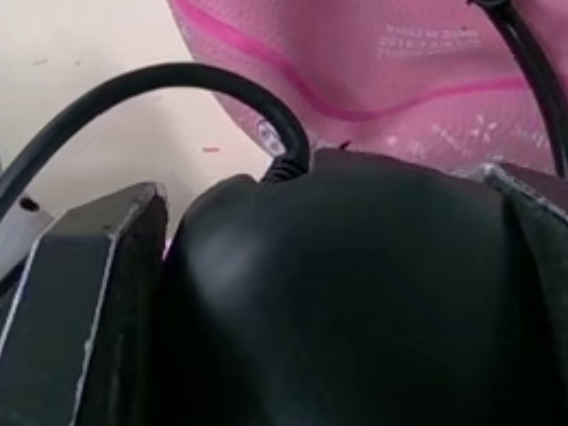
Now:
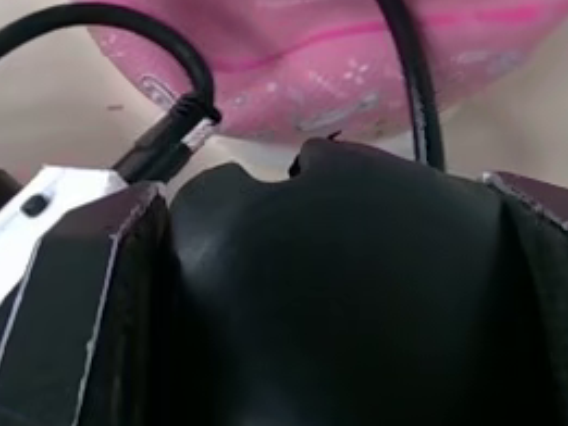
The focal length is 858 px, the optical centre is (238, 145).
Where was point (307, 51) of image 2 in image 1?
[431, 104]
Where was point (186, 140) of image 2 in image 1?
hidden
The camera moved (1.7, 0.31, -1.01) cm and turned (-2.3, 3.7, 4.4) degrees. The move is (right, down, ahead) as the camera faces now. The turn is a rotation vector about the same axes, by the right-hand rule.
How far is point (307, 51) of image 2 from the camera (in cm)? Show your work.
In image 1: (431, 104)
Lens distortion: small
Without the rotation = (431, 104) rotated by (2.3, -3.7, -4.4) degrees = (369, 58)
Parallax in x = 369 - 307 = 62 px
Pixels from centre = 369 - 238 = 131 px
Depth = (focal length * move right - pixels from centre * move ahead) / parallax = (858 * 1.7 - 131 * (-1.01)) / 62 = (1458.6 - (-132.31)) / 62 = 1590.91 / 62 = 25.7 cm
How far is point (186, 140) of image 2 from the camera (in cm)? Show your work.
In image 1: hidden, so can't triangulate
Estimated depth ≈ 20.3 cm
